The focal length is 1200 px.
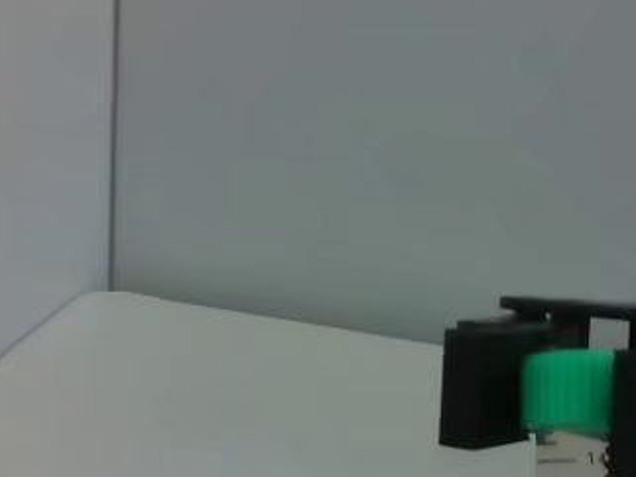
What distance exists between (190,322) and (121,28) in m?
0.185

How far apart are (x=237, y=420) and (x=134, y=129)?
0.721 feet

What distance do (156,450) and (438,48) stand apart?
28.6 centimetres

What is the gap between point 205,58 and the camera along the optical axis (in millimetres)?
742

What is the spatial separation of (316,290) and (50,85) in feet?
0.701

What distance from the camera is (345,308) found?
2.554 ft

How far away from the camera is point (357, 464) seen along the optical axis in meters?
0.612

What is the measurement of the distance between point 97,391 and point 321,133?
0.691 ft

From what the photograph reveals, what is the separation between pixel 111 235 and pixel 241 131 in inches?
4.67

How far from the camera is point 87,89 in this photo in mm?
724

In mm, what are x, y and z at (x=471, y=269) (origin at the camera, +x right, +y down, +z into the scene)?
(96, 19, 749)

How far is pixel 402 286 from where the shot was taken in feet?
2.505

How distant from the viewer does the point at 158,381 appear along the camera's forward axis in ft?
2.224

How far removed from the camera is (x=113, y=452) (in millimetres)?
596

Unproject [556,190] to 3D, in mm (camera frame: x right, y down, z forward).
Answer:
(143, -29, 721)

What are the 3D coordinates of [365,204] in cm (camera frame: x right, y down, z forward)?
(3.0, -2.2, 75.1)

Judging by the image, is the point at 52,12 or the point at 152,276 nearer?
the point at 52,12

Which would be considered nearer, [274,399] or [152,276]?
[274,399]

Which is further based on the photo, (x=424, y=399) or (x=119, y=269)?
(x=119, y=269)

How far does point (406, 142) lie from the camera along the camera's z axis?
0.732 meters

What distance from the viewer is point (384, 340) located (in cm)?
77.1
